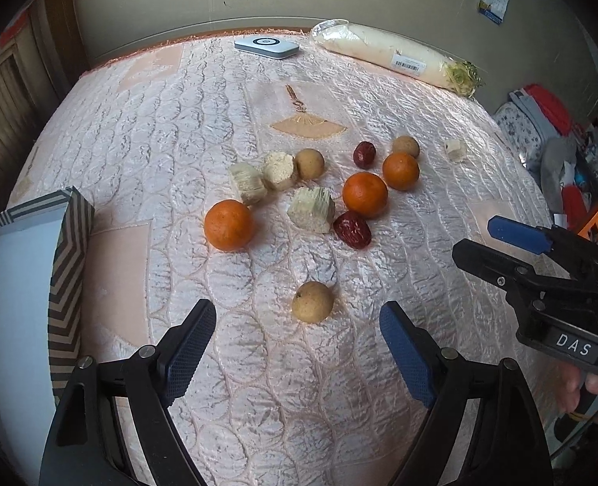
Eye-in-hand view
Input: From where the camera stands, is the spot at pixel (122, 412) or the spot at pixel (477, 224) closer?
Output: spot at pixel (122, 412)
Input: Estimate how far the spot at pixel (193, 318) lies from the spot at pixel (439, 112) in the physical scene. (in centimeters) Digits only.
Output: 39.2
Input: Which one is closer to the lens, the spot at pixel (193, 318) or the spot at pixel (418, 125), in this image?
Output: spot at pixel (193, 318)
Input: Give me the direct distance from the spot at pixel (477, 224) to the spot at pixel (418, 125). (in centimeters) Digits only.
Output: 14.6
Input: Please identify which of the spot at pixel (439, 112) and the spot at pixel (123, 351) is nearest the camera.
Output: spot at pixel (123, 351)
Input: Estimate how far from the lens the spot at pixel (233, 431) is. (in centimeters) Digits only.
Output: 10.6
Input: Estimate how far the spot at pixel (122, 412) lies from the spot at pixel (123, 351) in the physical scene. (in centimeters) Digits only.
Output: 4.5
